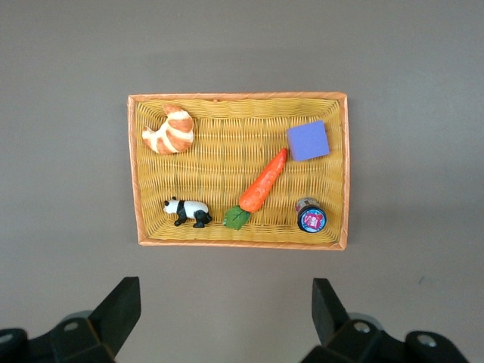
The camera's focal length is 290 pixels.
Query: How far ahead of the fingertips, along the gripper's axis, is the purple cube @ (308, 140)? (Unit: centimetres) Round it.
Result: 36 cm
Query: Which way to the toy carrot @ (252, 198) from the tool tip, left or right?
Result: Right
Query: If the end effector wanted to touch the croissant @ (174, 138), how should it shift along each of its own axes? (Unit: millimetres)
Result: Left by 122 mm, up by 115 mm, forward by 395 mm
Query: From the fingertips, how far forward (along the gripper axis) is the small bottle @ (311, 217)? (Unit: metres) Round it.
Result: 0.34 m
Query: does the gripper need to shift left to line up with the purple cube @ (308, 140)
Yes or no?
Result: No
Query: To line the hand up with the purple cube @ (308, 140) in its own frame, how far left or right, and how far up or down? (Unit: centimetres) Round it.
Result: Right by 12 cm, up by 11 cm
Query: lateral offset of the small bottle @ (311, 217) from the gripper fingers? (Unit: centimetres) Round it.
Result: Right by 13 cm
